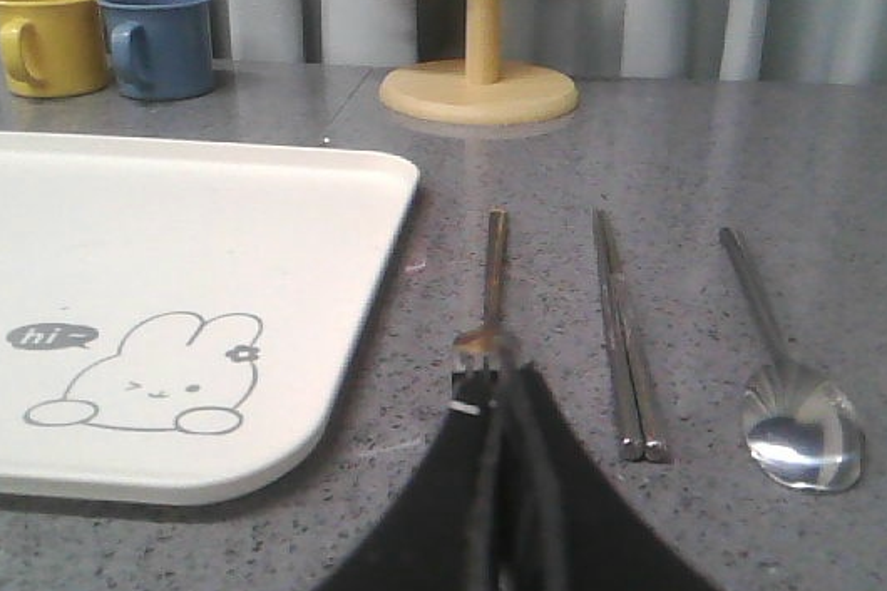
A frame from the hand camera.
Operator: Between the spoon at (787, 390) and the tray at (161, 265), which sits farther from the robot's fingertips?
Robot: the tray
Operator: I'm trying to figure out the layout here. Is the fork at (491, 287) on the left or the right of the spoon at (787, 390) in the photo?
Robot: left
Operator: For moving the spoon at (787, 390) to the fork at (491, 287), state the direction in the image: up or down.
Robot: up
